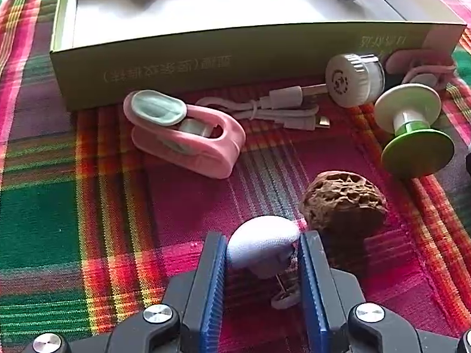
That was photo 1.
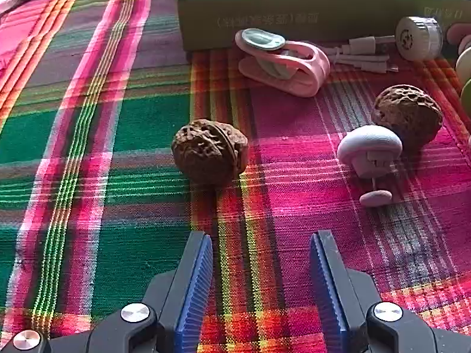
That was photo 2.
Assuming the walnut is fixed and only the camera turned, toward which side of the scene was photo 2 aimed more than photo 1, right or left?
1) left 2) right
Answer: 2
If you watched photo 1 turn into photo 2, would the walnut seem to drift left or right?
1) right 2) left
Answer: 2
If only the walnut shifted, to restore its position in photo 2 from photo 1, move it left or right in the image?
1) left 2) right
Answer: 1
